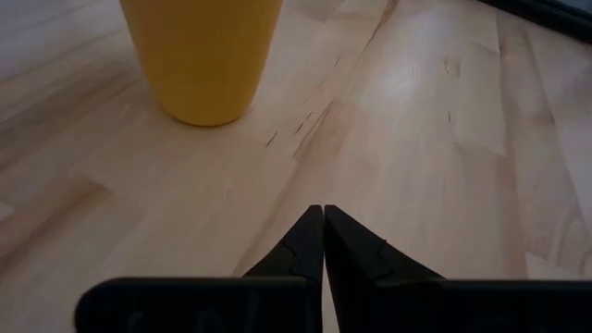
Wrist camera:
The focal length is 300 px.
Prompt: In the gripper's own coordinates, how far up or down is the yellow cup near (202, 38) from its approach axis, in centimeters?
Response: It's 6 cm up.

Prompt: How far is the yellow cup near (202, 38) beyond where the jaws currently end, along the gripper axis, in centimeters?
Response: That'd be 4 cm.

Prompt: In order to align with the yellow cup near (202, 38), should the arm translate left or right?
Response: Should be left.

